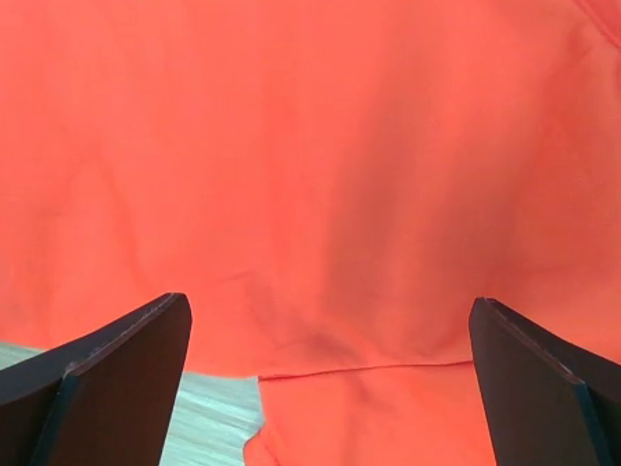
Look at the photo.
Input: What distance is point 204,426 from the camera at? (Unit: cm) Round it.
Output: Its depth is about 29cm.
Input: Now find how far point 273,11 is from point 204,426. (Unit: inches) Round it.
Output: Roughly 8in.
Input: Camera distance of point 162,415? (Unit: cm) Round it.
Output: Its depth is about 13cm.
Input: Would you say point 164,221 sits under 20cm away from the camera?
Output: no
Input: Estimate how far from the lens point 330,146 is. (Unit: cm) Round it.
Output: It's roughly 25cm from the lens.
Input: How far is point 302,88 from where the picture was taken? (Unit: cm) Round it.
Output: I'd say 25cm.
